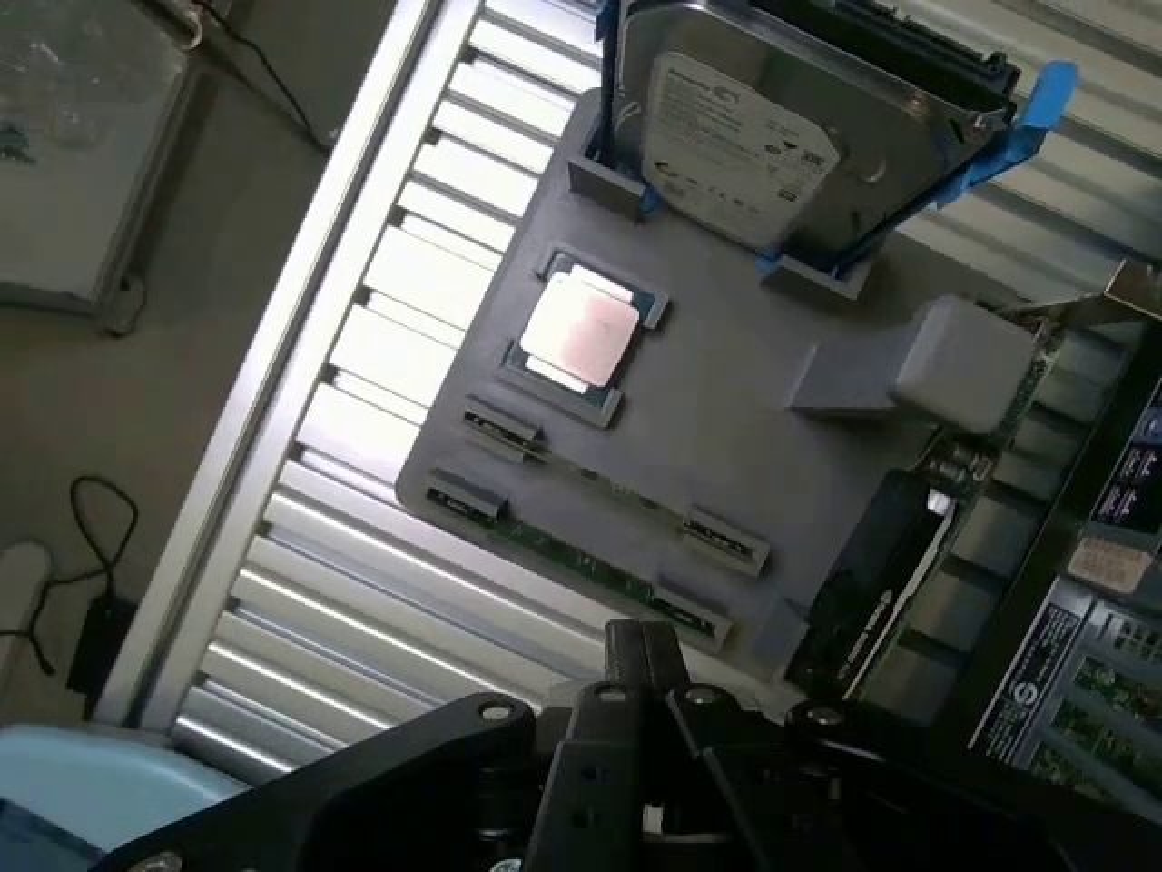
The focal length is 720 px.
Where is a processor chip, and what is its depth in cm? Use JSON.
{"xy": [578, 331], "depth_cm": 30.5}
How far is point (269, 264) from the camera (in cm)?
117.8
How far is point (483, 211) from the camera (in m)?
0.328
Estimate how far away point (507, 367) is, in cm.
31.2
